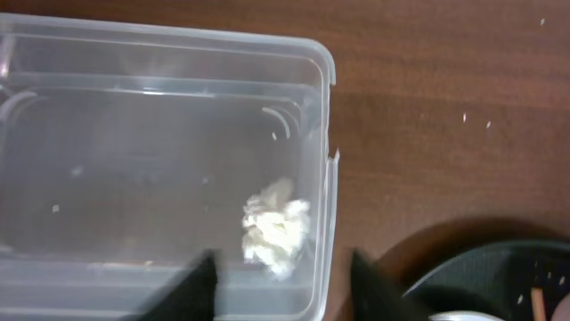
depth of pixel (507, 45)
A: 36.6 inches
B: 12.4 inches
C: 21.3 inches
B

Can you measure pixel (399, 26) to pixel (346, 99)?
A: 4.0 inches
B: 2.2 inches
A

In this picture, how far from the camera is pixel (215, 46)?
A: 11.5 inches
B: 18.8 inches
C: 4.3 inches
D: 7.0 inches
A

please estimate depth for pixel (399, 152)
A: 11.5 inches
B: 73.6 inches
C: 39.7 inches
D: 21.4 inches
A

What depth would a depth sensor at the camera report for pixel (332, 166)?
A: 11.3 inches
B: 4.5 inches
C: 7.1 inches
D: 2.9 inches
A

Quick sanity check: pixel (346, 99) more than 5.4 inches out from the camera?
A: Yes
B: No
A

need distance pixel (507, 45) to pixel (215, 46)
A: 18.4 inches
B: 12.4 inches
B

